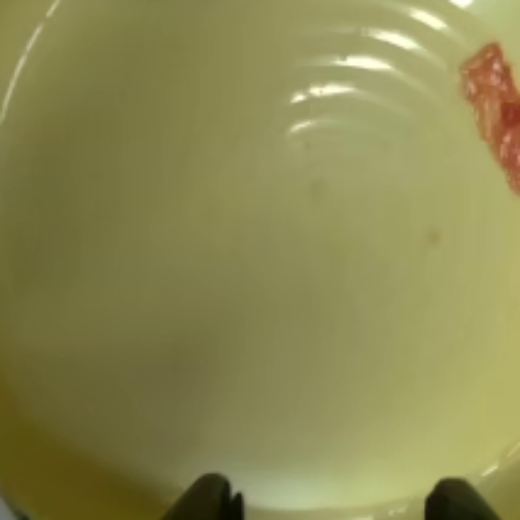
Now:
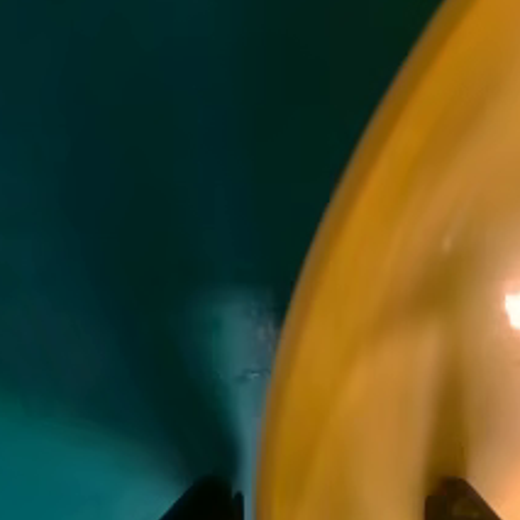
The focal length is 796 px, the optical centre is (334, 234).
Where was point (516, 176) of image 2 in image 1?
[455, 366]
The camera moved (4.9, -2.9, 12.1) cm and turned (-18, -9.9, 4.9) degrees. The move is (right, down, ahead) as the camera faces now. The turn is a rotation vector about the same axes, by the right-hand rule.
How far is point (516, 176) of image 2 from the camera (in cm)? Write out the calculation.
Same point in image 1: (455, 366)
Lens distortion: small
With the camera's turn undone = (455, 366) rotated by (18, 9.9, -4.9) degrees = (602, 96)
Parallax in x = 602 - 516 = 86 px
Pixels from centre = 602 - 334 = 268 px
Depth = (focal length * move right - pixels from centre * move ahead) / parallax = (796 * 4.9 - 268 * 12.1) / 86 = (3900.4 - 3242.8) / 86 = 657.6 / 86 = 7.6 cm
